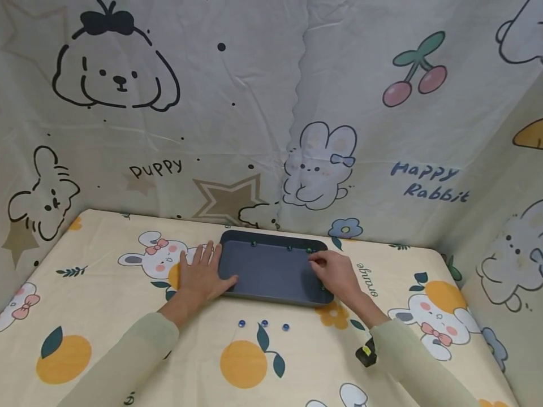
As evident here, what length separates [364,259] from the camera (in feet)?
2.482

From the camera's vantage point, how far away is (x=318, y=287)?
0.659m

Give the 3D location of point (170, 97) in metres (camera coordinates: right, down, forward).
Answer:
(-0.192, -0.225, 0.516)

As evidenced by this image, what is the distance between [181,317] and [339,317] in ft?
1.131

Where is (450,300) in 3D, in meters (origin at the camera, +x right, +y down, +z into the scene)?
(0.413, 0.252, 0.684)

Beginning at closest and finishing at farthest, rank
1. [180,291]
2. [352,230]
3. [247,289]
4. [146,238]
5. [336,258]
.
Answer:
[180,291] → [336,258] → [247,289] → [146,238] → [352,230]

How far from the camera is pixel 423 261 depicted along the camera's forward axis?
77.7 cm

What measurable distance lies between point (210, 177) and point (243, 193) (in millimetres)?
100

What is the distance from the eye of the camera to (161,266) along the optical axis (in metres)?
0.638

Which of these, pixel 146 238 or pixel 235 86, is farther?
pixel 146 238

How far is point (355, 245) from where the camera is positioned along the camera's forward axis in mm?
790

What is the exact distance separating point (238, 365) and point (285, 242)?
327mm

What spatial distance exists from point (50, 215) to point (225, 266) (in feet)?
1.419

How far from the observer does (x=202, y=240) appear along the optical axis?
690 mm

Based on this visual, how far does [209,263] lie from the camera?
60.9cm

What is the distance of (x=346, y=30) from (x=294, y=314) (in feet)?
1.954

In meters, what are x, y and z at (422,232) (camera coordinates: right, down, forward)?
(0.401, 0.085, 0.780)

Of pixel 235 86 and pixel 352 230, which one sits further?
pixel 352 230

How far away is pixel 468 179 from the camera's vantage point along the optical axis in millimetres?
676

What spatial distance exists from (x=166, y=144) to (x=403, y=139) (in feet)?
1.646

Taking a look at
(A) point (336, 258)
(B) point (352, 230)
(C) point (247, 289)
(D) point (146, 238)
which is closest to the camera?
(A) point (336, 258)

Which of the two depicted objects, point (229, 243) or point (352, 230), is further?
point (352, 230)

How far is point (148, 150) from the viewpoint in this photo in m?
0.611
